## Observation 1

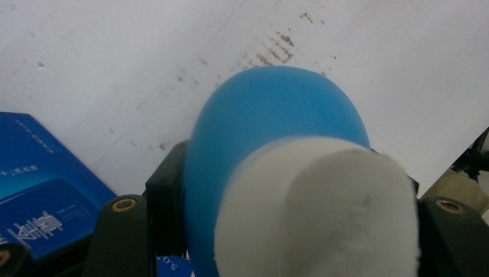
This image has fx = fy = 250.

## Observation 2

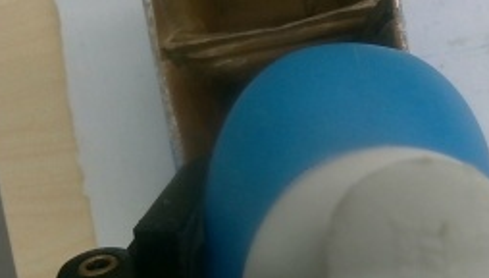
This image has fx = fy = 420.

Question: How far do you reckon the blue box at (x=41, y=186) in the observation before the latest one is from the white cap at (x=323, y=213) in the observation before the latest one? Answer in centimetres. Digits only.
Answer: 23.5

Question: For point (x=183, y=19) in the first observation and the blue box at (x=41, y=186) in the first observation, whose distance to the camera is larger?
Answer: point (x=183, y=19) in the first observation

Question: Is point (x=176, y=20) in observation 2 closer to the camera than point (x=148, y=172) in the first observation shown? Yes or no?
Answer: yes

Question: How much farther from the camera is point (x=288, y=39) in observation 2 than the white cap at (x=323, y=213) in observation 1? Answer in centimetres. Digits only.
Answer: 15.5

